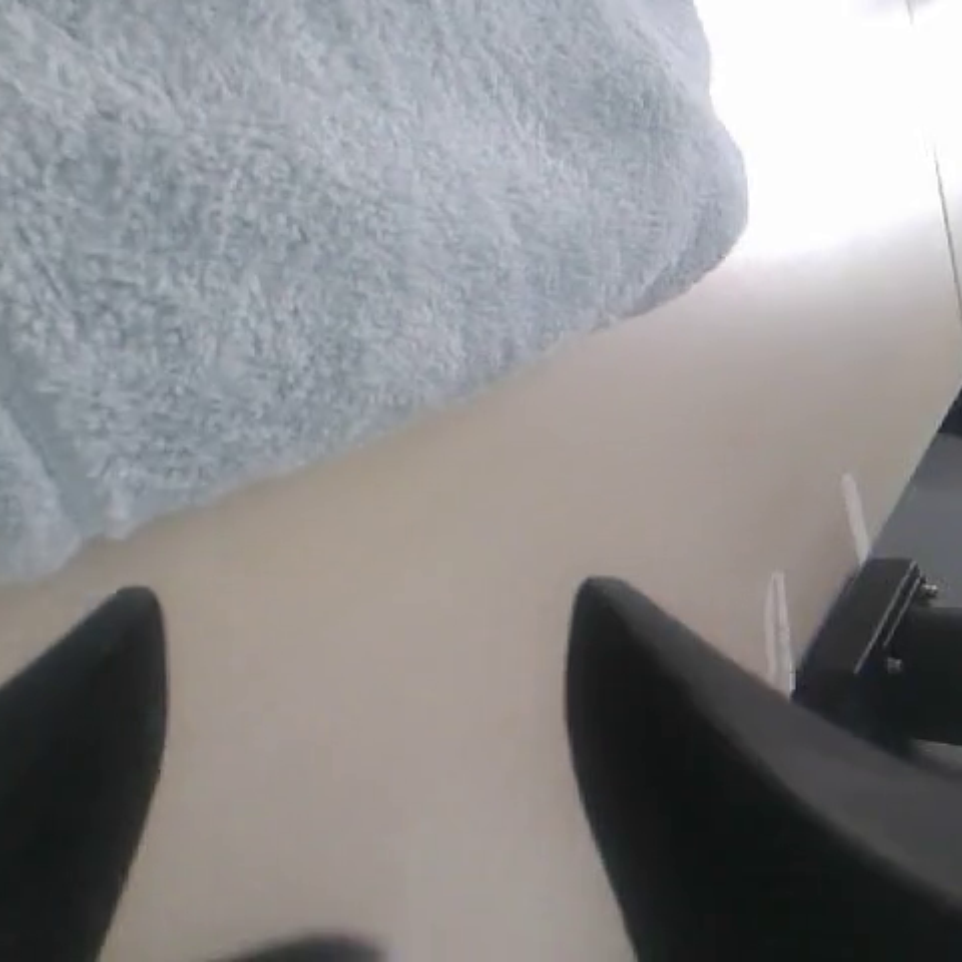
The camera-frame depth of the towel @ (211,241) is seventeen centimetres.
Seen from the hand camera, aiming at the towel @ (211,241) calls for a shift up.
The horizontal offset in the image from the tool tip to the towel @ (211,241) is three centimetres left.
